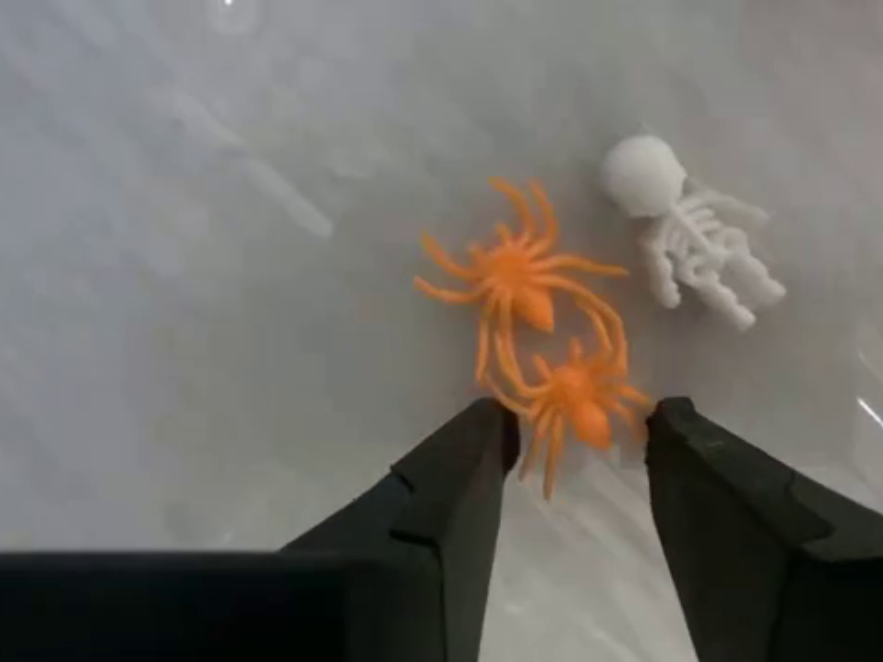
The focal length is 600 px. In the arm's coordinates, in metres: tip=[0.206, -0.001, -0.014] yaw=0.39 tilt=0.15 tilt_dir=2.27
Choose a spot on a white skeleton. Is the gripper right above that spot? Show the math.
White skeleton: pixel (688, 228)
Going straight down, the gripper lands at: (586, 428)
Error right in the image ≈ 0.014 m
Error up in the image ≈ 0.037 m
Image right, in the arm's axes = (cos(yaw), sin(yaw)) = (cos(0.39), sin(0.39)) = (0.925, 0.380)
Image up, in the arm's axes = (-sin(yaw), cos(yaw)) = (-0.380, 0.925)
Move = error right × image right + error up × image up = 0.014 × (0.925, 0.380) + 0.037 × (-0.380, 0.925) = (-0.001, 0.040) m
Goal = tip + move = (0.206, -0.001) + (-0.001, 0.040) = (0.205, 0.039) m
Distance to move = √((-0.001)² + 0.040²) = 0.040 m
Lined up (within 0.02 m)? 0.040 ≥ 0.02, so no
